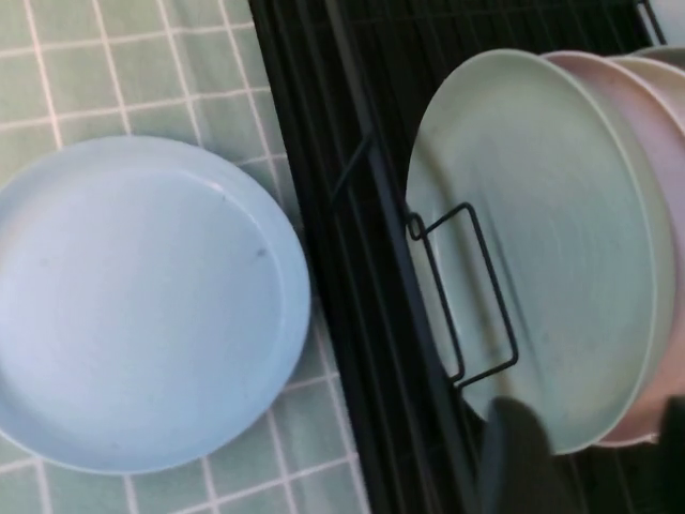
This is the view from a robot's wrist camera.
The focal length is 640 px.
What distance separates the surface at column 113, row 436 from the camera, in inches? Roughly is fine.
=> 14
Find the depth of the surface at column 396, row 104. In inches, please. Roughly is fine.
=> 18
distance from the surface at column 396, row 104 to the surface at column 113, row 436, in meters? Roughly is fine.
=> 0.28
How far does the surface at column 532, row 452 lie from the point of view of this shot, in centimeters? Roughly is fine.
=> 9
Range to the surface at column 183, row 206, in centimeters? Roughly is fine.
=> 40
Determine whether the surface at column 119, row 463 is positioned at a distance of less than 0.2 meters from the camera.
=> No.
